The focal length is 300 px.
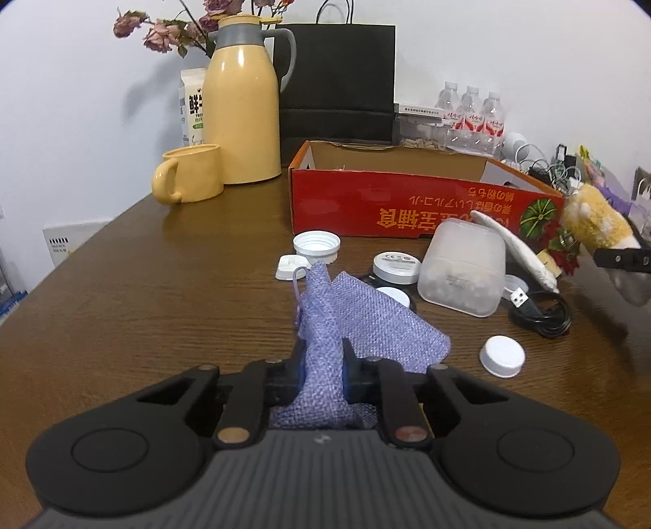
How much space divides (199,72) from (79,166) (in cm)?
59.6

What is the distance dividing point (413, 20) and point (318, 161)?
0.49 m

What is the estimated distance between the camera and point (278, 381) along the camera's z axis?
0.10 meters

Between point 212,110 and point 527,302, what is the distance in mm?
511

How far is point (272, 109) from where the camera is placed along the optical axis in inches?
18.49

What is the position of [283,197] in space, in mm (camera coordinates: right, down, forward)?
(-59, -108, 433)

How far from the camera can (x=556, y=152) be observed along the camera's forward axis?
0.68 metres

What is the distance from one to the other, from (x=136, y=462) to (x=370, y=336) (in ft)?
0.43

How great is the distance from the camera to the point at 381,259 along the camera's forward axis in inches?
9.52

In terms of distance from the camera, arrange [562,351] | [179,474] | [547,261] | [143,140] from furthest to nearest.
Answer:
1. [143,140]
2. [547,261]
3. [562,351]
4. [179,474]

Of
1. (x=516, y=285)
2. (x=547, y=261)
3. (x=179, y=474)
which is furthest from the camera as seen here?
(x=547, y=261)

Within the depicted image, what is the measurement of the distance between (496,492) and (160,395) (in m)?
0.09

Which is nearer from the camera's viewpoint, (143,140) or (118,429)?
(118,429)

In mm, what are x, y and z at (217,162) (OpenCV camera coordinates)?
(-166, -169, 433)

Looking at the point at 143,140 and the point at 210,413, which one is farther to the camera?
the point at 143,140

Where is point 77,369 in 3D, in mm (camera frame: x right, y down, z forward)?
(-168, 66, 147)

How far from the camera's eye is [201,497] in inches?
1.51

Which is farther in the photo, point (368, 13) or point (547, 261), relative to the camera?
point (368, 13)

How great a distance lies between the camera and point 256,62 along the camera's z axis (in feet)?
1.35

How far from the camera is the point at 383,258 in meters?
0.24

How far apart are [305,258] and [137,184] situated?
771 millimetres

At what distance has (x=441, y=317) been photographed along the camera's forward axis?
8.04 inches

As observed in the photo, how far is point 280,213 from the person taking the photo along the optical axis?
1.235 feet
